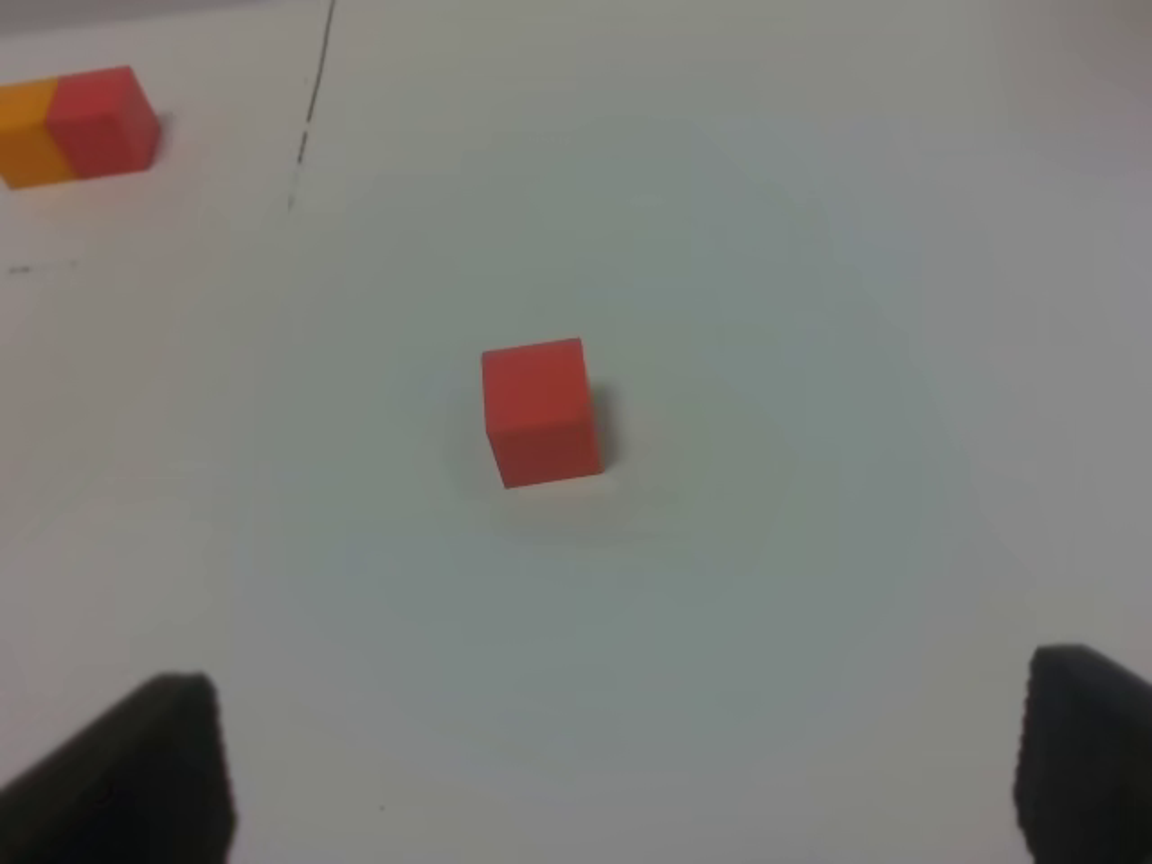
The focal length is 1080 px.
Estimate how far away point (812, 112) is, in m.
0.54
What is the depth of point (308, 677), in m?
0.38
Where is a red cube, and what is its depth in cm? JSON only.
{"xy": [542, 411], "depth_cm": 39.1}
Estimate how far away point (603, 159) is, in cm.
53.5
